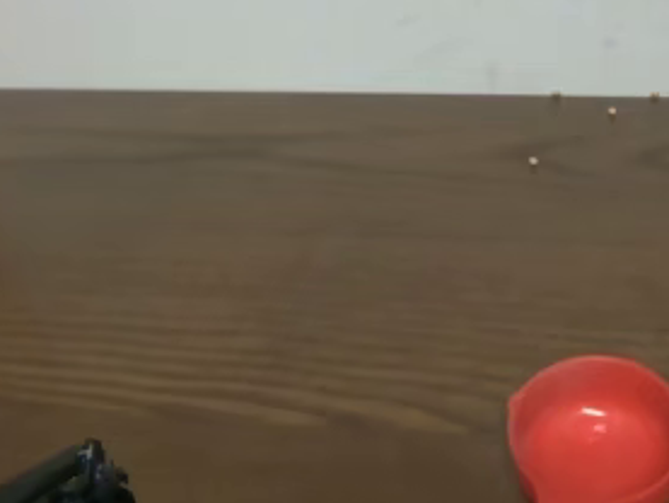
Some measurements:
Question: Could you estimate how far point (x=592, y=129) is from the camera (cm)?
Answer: 53 cm

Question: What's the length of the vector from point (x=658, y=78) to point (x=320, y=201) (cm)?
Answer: 28 cm

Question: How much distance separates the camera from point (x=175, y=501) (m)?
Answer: 0.32 m

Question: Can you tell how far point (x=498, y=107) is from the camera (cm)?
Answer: 58 cm

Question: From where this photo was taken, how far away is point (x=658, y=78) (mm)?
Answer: 559 mm

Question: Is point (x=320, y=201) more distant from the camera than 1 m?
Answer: no

